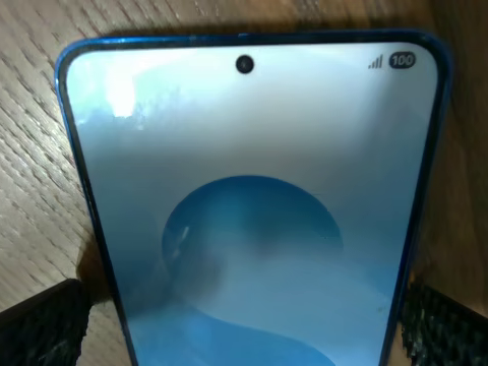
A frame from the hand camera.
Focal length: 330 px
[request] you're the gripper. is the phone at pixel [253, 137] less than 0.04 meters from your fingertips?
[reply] no
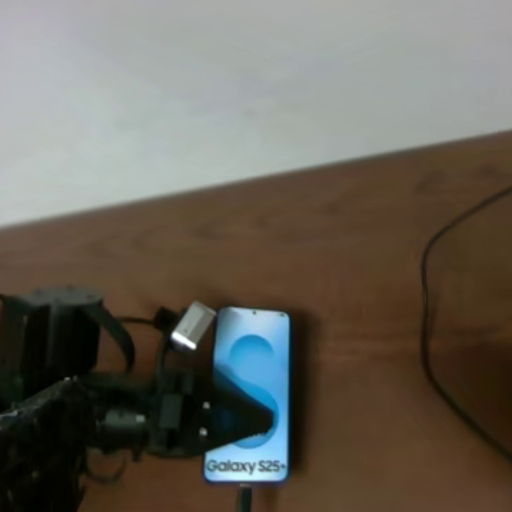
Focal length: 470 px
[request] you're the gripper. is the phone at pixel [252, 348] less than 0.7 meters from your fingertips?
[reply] yes
